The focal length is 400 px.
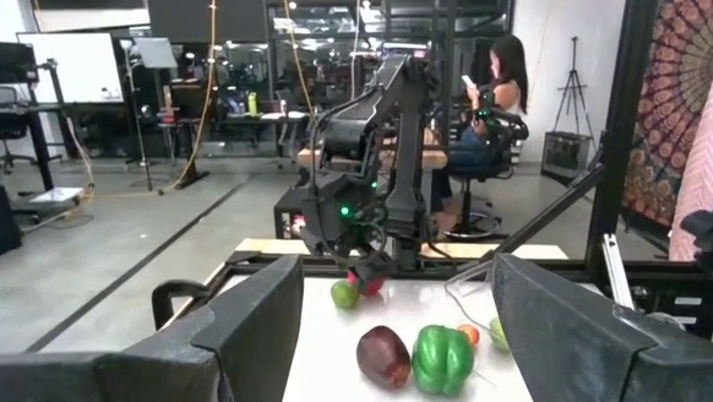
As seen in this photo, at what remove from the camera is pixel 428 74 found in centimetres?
67.9

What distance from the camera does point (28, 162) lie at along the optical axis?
403.6cm

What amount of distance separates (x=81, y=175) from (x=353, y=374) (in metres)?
4.746

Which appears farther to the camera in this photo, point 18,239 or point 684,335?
point 18,239

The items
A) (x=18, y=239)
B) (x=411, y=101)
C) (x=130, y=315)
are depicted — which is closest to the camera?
(x=411, y=101)

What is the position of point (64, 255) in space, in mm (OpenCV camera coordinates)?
(-1994, 372, 2702)

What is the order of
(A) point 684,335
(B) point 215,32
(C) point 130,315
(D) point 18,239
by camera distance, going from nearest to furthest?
(A) point 684,335, (C) point 130,315, (D) point 18,239, (B) point 215,32

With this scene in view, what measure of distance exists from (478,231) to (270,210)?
178.5cm

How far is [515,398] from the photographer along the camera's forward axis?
1.642ft

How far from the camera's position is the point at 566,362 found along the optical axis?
0.073 metres

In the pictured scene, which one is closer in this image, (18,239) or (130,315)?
(130,315)

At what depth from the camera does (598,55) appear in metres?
4.639

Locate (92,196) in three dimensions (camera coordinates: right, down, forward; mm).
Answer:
(-2572, -42, 3866)

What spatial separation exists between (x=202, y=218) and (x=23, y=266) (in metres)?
1.202

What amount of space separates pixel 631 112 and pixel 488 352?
1.525ft

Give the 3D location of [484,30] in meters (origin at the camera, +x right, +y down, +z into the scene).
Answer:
(1.535, -2.049, 4.731)

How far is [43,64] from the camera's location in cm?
326.8

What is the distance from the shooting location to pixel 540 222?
75.0 cm

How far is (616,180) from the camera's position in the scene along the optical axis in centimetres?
69.9

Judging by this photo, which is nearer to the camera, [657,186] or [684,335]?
[684,335]

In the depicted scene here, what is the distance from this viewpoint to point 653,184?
3.180 metres

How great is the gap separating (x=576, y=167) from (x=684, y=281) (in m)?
4.009

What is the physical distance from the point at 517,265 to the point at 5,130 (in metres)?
4.183
